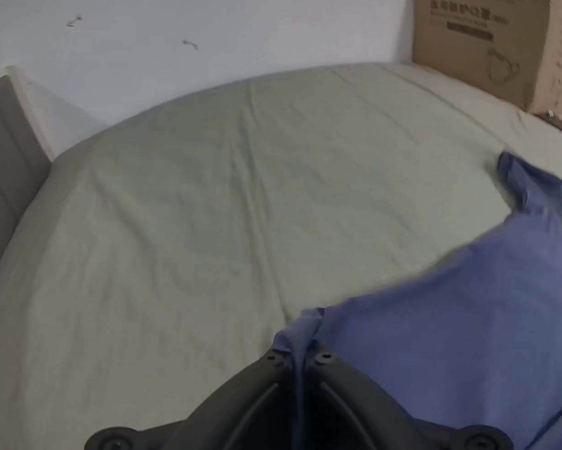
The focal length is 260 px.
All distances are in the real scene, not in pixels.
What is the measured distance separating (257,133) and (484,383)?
47.2 cm

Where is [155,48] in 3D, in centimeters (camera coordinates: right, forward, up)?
(-39.7, 62.8, 55.1)

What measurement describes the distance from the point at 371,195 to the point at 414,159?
0.12m

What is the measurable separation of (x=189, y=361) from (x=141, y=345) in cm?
5.4

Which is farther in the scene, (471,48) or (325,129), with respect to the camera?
(471,48)

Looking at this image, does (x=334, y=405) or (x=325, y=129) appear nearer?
(x=334, y=405)

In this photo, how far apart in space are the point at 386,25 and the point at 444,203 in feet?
3.21

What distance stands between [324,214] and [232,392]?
0.770ft

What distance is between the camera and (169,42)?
2.077 feet

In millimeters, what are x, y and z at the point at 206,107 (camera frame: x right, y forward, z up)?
(-194, 616, 306)

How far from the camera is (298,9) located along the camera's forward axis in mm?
687

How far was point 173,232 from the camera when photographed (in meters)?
0.30

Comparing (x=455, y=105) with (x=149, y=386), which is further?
(x=455, y=105)

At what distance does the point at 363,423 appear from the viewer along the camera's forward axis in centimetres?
5.1

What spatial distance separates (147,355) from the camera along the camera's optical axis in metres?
0.19

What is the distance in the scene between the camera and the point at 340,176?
1.083ft

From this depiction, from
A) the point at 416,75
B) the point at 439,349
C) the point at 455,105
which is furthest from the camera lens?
the point at 416,75

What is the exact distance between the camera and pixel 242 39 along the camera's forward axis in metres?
0.71

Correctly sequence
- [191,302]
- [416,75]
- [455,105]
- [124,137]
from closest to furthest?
[191,302]
[455,105]
[124,137]
[416,75]

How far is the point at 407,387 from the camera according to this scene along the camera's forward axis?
13.3cm

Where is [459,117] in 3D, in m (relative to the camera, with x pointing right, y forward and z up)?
(0.395, 0.458, 0.248)

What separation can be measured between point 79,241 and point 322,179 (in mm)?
368

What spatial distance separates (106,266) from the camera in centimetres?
27.3
